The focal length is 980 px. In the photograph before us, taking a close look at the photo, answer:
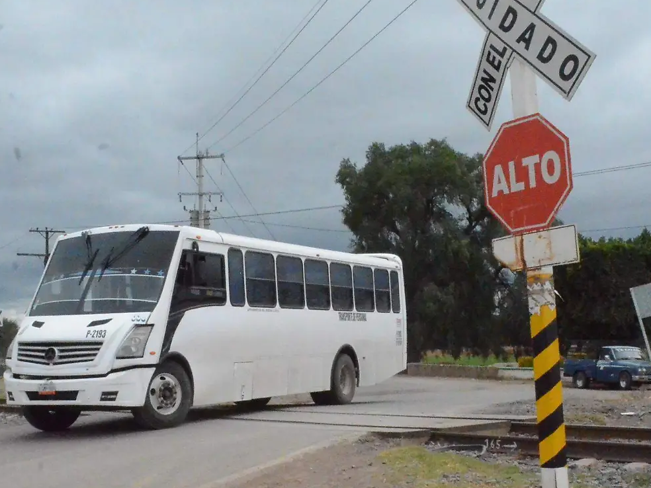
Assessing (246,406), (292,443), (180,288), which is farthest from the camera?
(246,406)

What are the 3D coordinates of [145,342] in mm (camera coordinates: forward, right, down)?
(13672, -2540, 1385)

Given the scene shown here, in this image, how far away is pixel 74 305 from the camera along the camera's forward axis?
14.0 metres

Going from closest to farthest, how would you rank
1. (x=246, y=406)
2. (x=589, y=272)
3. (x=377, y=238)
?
(x=246, y=406) < (x=589, y=272) < (x=377, y=238)

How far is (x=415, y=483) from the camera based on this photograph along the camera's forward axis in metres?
8.85

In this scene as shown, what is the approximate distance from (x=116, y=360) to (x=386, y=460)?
4521mm

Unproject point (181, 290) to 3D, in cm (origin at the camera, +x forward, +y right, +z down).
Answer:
(1461, -216, 70)

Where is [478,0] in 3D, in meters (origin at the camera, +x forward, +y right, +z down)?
(6.09, 0.95, -1.51)

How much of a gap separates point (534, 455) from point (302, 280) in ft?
23.3

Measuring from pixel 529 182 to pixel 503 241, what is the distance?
1.36ft

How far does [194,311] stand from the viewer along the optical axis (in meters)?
14.8

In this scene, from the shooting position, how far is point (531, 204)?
18.9ft

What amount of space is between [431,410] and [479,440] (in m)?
4.88

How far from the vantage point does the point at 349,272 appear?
64.2 ft

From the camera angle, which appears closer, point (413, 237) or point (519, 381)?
point (519, 381)

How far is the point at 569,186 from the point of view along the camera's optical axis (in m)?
5.57

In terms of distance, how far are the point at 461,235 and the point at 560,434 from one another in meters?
52.6

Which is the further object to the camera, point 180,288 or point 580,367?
point 580,367

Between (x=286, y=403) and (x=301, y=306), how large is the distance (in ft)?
14.0

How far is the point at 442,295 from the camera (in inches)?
2196

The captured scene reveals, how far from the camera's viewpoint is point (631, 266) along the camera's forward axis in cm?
4977

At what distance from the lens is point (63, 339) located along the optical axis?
13.4 m

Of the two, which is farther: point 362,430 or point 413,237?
point 413,237
